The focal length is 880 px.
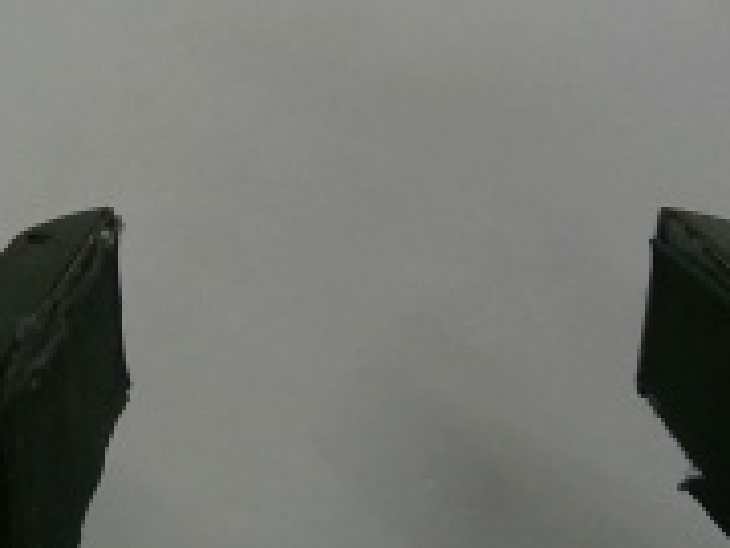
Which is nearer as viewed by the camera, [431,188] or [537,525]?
[537,525]

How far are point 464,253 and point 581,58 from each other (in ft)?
0.17

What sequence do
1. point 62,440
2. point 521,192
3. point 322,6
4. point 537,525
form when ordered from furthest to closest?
point 322,6 > point 521,192 > point 537,525 > point 62,440

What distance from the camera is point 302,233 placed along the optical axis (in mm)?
157

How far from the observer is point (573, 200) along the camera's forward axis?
0.16 m

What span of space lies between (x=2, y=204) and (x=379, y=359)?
0.08 m

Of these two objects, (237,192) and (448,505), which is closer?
(448,505)

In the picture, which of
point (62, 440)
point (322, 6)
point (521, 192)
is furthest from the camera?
point (322, 6)

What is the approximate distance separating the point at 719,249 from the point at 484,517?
2.38 inches

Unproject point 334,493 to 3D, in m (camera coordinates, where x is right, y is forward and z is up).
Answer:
(-0.005, 0.136, -0.033)

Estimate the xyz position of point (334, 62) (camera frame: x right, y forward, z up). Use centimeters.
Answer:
(-0.6, 17.6, 4.3)

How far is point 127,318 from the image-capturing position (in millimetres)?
150

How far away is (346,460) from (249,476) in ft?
0.05

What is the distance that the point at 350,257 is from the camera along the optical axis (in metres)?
0.15

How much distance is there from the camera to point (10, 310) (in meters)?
0.07

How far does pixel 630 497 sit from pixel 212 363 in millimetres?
68

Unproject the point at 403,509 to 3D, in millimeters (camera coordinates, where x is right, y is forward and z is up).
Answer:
(5, 135, -35)

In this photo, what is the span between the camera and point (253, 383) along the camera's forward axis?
0.472ft

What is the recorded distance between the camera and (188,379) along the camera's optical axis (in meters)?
0.14

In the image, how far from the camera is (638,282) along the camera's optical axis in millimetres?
152

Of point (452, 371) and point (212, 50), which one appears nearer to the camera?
point (452, 371)

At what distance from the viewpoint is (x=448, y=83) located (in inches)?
6.79
